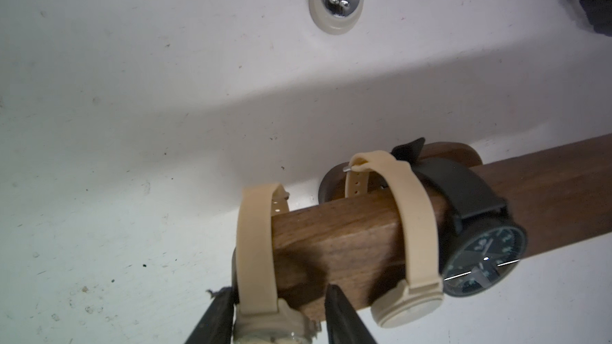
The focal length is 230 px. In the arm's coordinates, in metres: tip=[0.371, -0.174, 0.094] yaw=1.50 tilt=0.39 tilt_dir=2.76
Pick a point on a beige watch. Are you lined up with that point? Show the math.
Beige watch: at (270, 338)
Where the gripper would land: (282, 297)
Error right in the picture ≈ -0.006 m
Error up in the picture ≈ -0.005 m
Picture right, in the arm's axes = (cos(yaw), sin(yaw)) = (cos(1.50), sin(1.50)) = (0.071, 0.997)
Picture up, in the arm's axes = (-sin(yaw), cos(yaw)) = (-0.997, 0.071)
Move = error right × picture right + error up × picture up = -0.006 × (0.071, 0.997) + (-0.005) × (-0.997, 0.071) = (0.005, -0.006) m
New position = tip + move = (0.371, -0.174) + (0.005, -0.006) = (0.376, -0.180) m
Length of the move = √(0.005² + (-0.006)²) = 0.008 m
Lined up (within 0.02 m)? 0.008 < 0.02, so yes
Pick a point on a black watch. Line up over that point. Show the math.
Black watch: at (482, 256)
Where the gripper would land: (282, 297)
Error right in the picture ≈ 0.082 m
Error up in the picture ≈ 0.016 m
Picture right, in the arm's axes = (cos(yaw), sin(yaw)) = (cos(1.50), sin(1.50)) = (0.071, 0.997)
Picture up, in the arm's axes = (-sin(yaw), cos(yaw)) = (-0.997, 0.071)
Move = error right × picture right + error up × picture up = 0.082 × (0.071, 0.997) + 0.016 × (-0.997, 0.071) = (-0.010, 0.083) m
New position = tip + move = (0.371, -0.174) + (-0.010, 0.083) = (0.361, -0.091) m
Length of the move = √((-0.010)² + 0.083²) = 0.084 m
Already lined up (within 0.02 m)? 0.084 ≥ 0.02, so no
